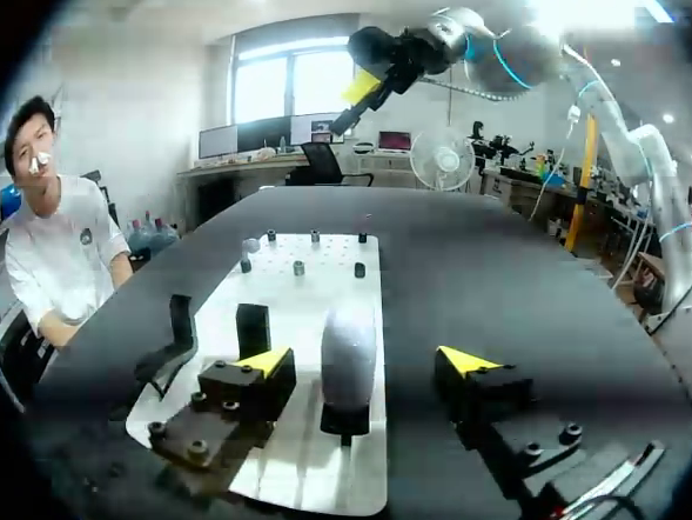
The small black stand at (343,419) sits 3.5 in from the camera.
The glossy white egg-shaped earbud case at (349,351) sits 3.5 in from the camera.
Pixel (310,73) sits 91.0 in from the camera.
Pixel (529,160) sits 75.4 in from the camera.
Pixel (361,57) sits 10.1 in from the camera.
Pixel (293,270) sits 9.9 in from the camera.
